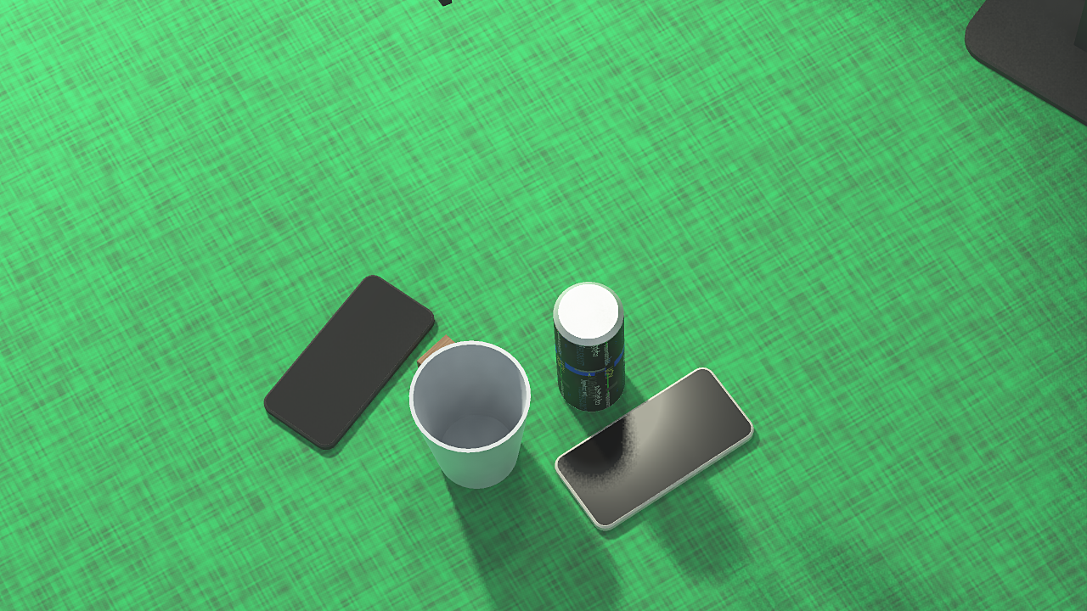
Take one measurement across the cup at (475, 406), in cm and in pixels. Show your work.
Real size ≈ 11.2 cm
Opposite edges: (442, 348), (511, 470)
Size in the image = sqrt((511 - 442)^2 + (470 - 348)^2) = 140 px
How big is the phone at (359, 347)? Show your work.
Real size ≈ 14.3 cm
Opposite edges: (293, 429), (404, 293)
Size in the image = sqrt((404 - 293)^2 + (429 - 293)^2) = 176 px
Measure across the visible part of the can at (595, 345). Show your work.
Real size ≈ 5.1 cm
Opposite edges: (555, 347), (623, 345)
Size in the image = sqrt((623 - 555)^2 + (347 - 345)^2) = 68 px
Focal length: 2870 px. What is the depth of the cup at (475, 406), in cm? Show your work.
Distance from the camera = focal length * real size / size in the image = 2870 * 11.2 / 140 = 229.6 cm
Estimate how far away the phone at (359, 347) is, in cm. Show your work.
Distance from the camera = focal length * real size / size in the image = 2870 * 14.3 / 176 = 233.2 cm
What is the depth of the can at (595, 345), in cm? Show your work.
Distance from the camera = focal length * real size / size in the image = 2870 * 5.1 / 68 = 215.2 cm
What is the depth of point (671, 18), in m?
2.409
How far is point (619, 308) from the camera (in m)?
2.149
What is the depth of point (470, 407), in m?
2.247
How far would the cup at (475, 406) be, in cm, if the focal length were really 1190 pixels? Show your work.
Distance from the camera = focal length * real size / size in the image = 1190 * 11.2 / 140 = 95.2 cm
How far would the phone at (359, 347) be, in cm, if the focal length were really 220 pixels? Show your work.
Distance from the camera = focal length * real size / size in the image = 220 * 14.3 / 176 = 17.9 cm
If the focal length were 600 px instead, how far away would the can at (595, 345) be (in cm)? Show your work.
Distance from the camera = focal length * real size / size in the image = 600 * 5.1 / 68 = 45.0 cm
